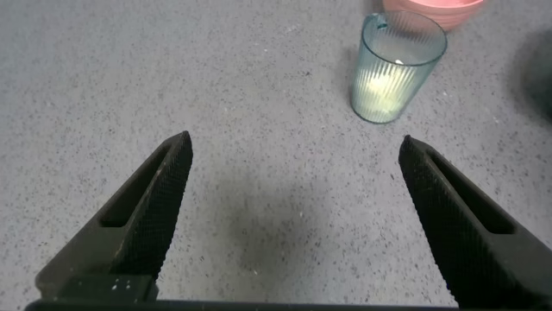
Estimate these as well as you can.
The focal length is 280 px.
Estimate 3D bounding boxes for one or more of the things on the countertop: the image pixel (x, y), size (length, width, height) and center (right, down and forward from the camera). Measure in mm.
- clear ribbed glass mug: [398, 50]; [89, 86, 108]; [133, -99, 334] mm

